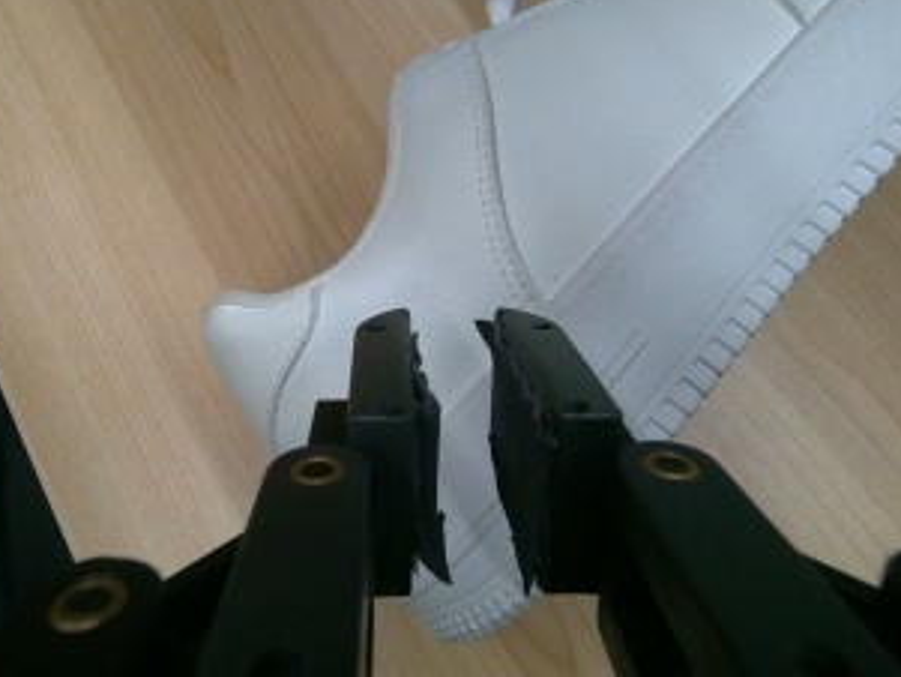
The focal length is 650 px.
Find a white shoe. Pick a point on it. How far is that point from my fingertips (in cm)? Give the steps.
Where the fingertips would meet: pixel (448, 355), depth ≈ 11.2 cm
White shoe: pixel (648, 139), depth ≈ 13.6 cm
Ahead = object depth - fingertip depth = 13.6 - 11.2 = 2.4 cm
Right of the fingertips ≈ 4.4 cm
Down from the fingertips ≈ -4.4 cm
Distance = √(ahead² + right² + down²) = √(2.4² + 4.4² + (-4.4)²) = 6.7 cm
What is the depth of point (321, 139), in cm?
23.7
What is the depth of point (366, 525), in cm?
6.1
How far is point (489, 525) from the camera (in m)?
0.13
